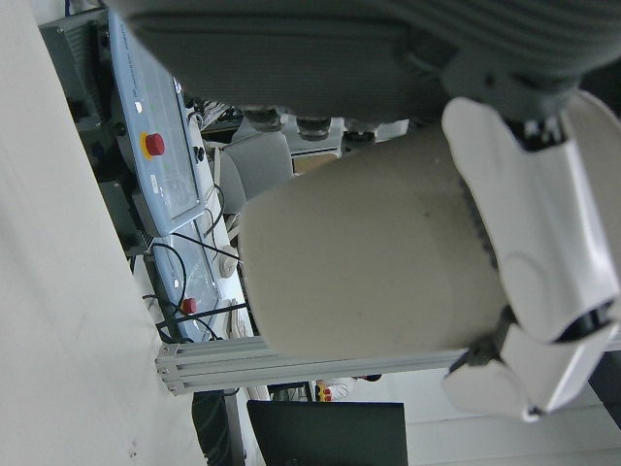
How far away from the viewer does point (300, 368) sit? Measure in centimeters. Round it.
57

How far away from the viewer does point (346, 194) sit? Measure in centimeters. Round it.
12

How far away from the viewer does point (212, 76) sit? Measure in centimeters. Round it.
8

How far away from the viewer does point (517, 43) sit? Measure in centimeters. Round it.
6

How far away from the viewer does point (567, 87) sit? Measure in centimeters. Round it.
7

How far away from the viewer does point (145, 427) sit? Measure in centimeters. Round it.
53

